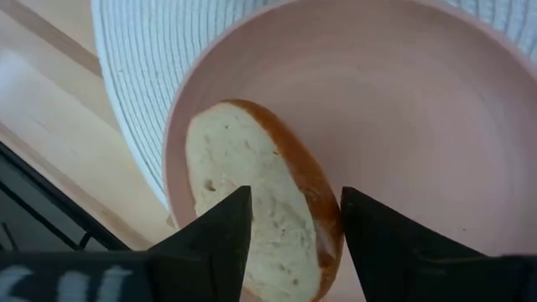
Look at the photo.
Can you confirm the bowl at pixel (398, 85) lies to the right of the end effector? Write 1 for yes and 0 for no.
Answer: 1
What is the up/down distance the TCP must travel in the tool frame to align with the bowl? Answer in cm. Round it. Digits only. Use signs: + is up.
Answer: 4
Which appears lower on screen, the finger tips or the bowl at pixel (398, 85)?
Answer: the finger tips
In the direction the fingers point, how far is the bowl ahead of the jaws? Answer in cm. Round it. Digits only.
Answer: 4
